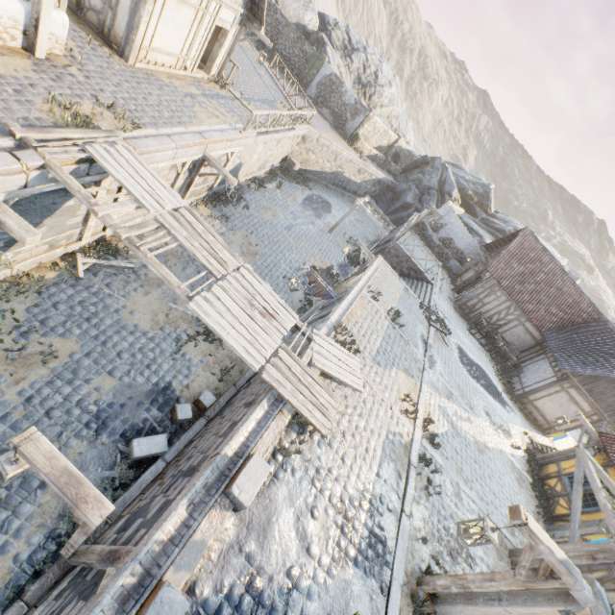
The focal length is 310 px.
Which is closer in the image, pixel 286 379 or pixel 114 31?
pixel 286 379

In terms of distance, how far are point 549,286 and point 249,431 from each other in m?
22.1

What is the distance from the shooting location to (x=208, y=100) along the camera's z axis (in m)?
13.3

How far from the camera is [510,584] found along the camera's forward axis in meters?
5.34

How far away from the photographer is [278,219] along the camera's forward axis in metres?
18.6

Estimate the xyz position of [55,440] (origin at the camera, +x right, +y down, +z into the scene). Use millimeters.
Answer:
(-5367, 2832, 6543)

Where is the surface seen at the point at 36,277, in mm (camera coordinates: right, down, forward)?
(-7003, -784, 7961)

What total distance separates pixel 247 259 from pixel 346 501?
10.7 metres

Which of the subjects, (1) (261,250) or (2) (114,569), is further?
(1) (261,250)

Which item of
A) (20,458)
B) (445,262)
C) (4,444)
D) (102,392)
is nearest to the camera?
(20,458)

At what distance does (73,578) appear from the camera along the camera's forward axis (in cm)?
496

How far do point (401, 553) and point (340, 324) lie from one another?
5700mm

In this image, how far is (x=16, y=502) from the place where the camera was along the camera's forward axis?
572 cm

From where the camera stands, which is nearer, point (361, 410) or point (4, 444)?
point (4, 444)

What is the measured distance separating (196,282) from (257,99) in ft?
42.6

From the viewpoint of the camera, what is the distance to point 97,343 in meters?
8.15

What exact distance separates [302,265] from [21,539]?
14.4 metres

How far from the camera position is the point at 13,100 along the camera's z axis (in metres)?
6.64

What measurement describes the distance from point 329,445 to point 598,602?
481cm

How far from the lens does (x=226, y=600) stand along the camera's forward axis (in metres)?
4.26

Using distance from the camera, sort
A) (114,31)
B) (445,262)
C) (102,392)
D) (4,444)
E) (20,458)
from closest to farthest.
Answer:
(20,458) → (4,444) → (102,392) → (114,31) → (445,262)

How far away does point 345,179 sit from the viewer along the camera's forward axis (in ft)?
93.8

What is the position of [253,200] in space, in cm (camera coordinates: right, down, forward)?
(-316, -623, 1788)
